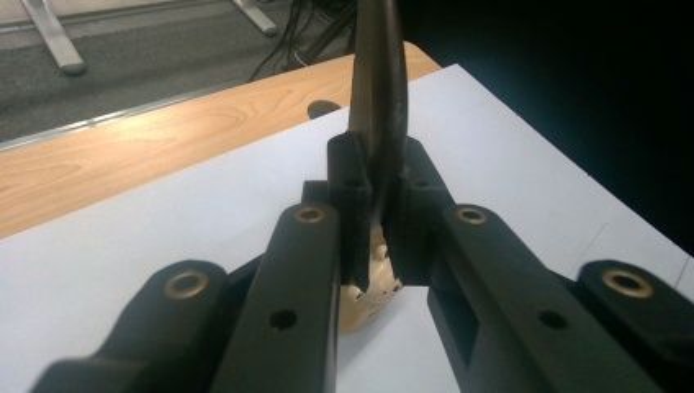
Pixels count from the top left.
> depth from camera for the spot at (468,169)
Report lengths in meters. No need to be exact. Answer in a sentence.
The distance from the camera to the spot at (468,169) is 0.42 m.
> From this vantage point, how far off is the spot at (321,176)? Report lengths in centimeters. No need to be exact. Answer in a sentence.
The depth of the spot at (321,176) is 35 cm.
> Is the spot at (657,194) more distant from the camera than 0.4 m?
yep
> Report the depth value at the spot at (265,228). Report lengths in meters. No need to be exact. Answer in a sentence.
From the lens, the spot at (265,228) is about 0.31 m away.
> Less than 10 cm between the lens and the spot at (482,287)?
yep
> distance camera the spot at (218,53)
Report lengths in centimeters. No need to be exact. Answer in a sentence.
The camera is separated from the spot at (218,53) by 139 cm.
